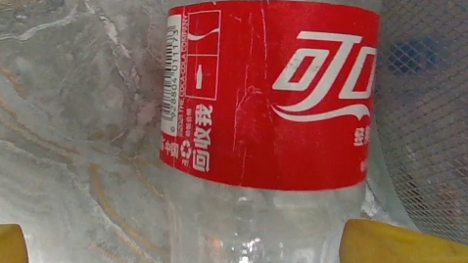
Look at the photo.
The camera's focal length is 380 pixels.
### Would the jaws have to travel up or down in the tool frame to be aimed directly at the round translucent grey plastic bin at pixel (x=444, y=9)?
up

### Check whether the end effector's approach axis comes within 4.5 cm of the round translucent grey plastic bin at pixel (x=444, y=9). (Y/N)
N

